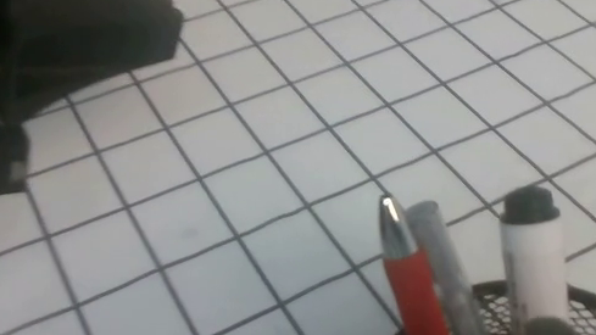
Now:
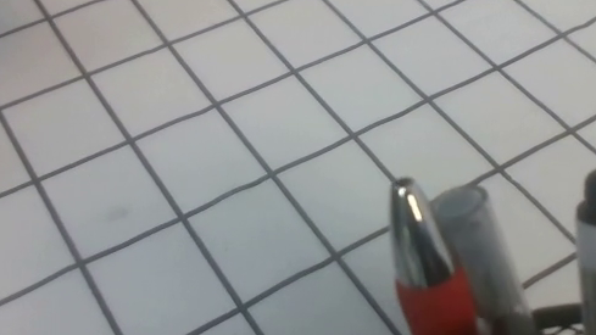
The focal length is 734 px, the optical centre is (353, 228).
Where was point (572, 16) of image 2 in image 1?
[556, 88]
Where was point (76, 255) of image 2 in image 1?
[157, 262]
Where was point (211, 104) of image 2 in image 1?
[262, 151]
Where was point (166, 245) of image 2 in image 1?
[224, 257]
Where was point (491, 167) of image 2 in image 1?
[482, 204]
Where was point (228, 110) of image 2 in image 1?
[275, 156]
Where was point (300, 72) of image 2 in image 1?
[334, 128]
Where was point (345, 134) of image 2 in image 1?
[367, 177]
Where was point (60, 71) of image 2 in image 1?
[146, 124]
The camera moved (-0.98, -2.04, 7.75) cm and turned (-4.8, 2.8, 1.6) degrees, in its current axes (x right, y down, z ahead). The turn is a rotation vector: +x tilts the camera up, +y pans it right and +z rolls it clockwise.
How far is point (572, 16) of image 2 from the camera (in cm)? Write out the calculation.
In image 1: (556, 88)
Lens distortion: small
Corrected for the turn = (556, 88) rotated by (4.8, -2.8, -1.6) degrees = (517, 20)
Disparity in x = 517 − 572 = -55 px
Pixels from centre = 517 − 353 = 164 px
Depth = (focal length × move right − pixels from centre × move ahead) / disparity = (734 × (-0.98) − 164 × 7.75) / (-55) = (-719.32 − 1271) / (-55) = -1990.32 / (-55) = 36.2 cm
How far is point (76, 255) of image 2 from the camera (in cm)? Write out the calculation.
In image 1: (157, 262)
Lens distortion: small
Corrected for the turn = (157, 262) rotated by (4.8, -2.8, -1.6) degrees = (118, 207)
Disparity in y = 207 − 255 = -48 px
Pixels from centre = 207 − 228 = -21 px
Depth = (focal length × move down − pixels from centre × move ahead) / disparity = (734 × (-2.04) − (-21) × 7.75) / (-48) = (-1497.36 − (-162.75)) / (-48) = -1334.61 / (-48) = 27.8 cm
